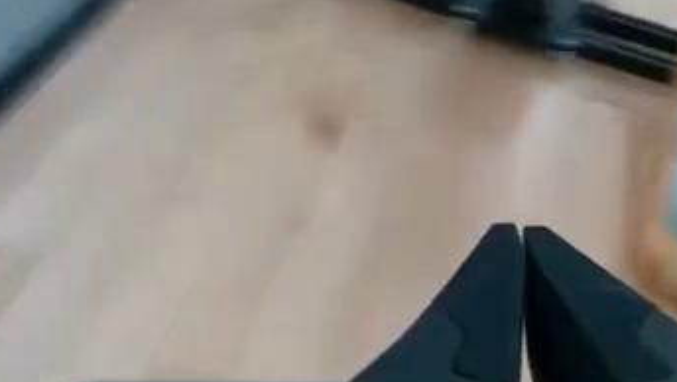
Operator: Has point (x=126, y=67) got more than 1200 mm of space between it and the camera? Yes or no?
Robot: No.
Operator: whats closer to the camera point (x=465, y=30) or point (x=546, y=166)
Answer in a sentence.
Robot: For point (x=465, y=30) versus point (x=546, y=166), closer to the camera is point (x=546, y=166).
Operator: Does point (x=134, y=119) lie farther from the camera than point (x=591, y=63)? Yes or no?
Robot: No.
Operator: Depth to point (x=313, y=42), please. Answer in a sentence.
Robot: The distance between the camera and point (x=313, y=42) comes out to 615 mm.
